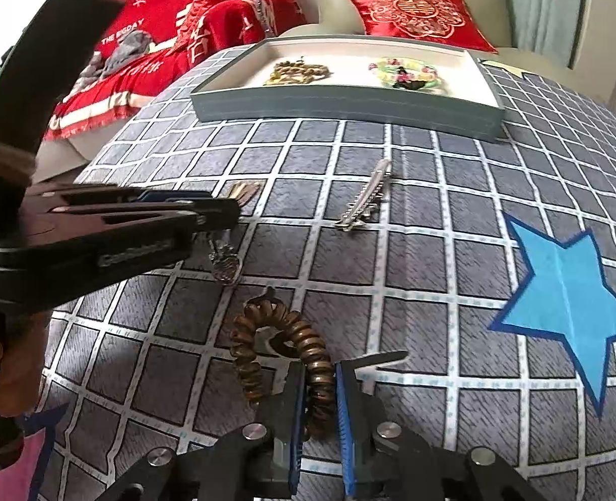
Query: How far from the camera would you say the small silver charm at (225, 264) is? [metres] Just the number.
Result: 0.170
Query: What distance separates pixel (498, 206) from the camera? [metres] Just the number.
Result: 0.181
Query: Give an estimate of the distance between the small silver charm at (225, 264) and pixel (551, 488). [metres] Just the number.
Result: 0.209
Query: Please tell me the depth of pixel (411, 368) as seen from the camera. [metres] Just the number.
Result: 0.126
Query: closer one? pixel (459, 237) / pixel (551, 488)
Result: pixel (551, 488)
